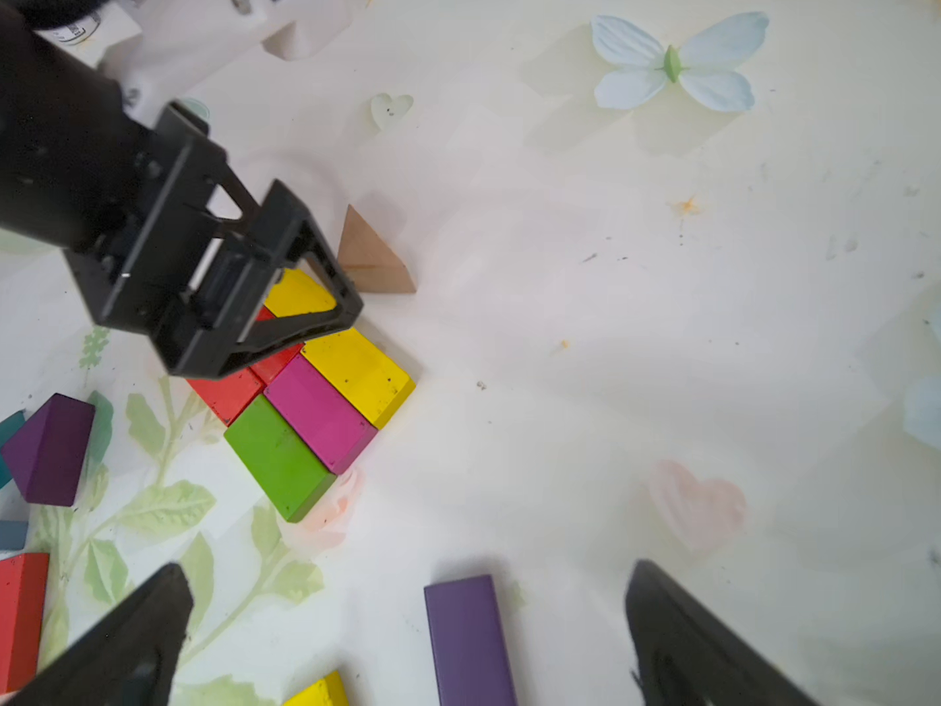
Q1. To reach the purple brick, how far do I go left or right, up or down, forward or back? Give it in centimeters. Count left and down and forward as positive.
A1. -2.5, 10.1, 4.7

